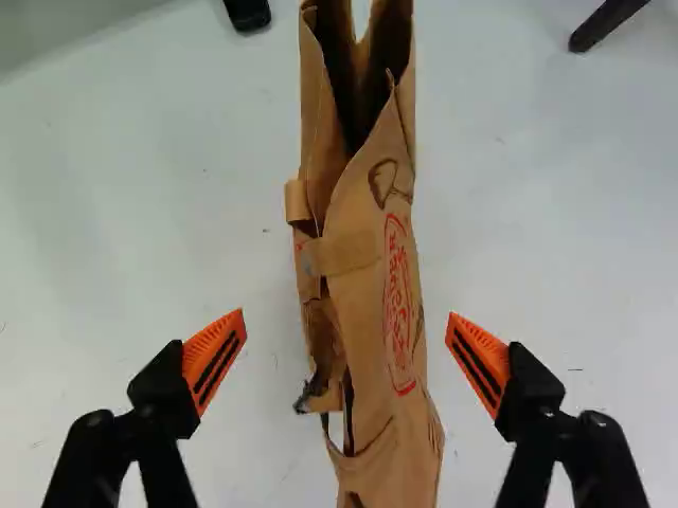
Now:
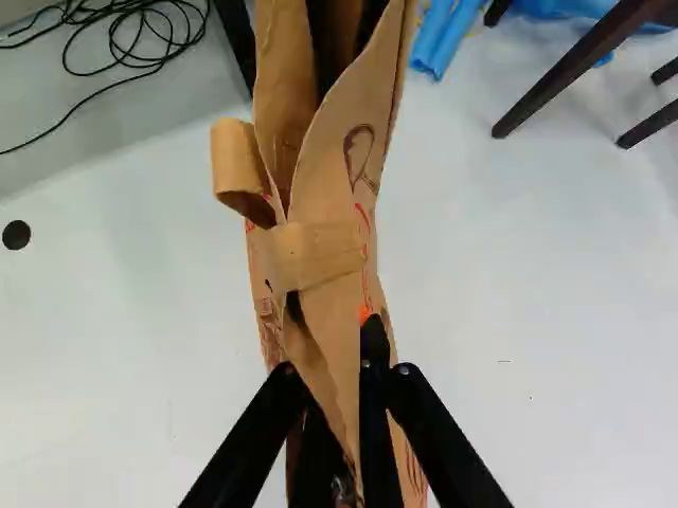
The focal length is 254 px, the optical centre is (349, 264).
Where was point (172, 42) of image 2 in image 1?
out of view
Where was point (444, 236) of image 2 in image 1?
[498, 192]
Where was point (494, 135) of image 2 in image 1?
[570, 49]
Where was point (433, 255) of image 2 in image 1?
[482, 219]
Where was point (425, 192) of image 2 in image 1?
[472, 124]
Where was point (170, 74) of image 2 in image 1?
out of view
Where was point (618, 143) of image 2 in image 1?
out of view
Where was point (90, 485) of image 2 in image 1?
out of view
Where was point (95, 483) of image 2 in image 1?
out of view
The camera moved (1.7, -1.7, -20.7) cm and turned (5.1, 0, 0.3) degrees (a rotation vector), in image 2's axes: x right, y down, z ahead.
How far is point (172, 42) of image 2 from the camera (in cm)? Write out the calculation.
Same point in image 1: out of view, so can't triangulate
Depth by eye ≈ 68.4 cm
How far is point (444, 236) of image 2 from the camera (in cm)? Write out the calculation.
Same point in image 1: (498, 192)
Lens distortion: small
Without the rotation = (498, 192) rotated by (-5.1, 0, -0.3) degrees = (495, 215)
Shift in x = 495 − 444 = 51 px
Pixels from centre = 495 − 349 = 146 px
Depth = (focal length × move right − pixels from centre × move ahead) / shift = (254 × 1.7 − 146 × (-20.7)) / 51 = (431.8 − (-3022.2)) / 51 = 3454 / 51 = 67.7 cm
